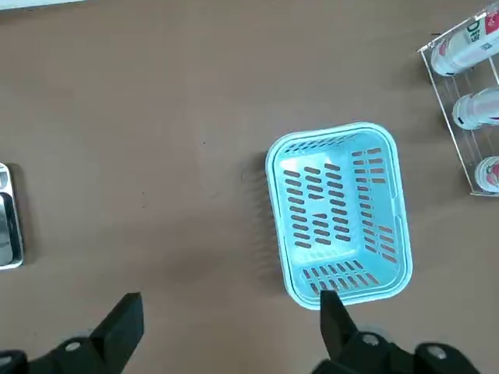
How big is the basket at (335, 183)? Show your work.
Actual size: about 28.1 cm
Edge pixels: (326, 129), (354, 302)
Size in pixels = sqrt((354 - 326)^2 + (302 - 129)^2) = 175 px
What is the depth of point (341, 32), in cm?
58.8
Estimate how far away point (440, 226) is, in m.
0.612
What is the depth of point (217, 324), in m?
0.611
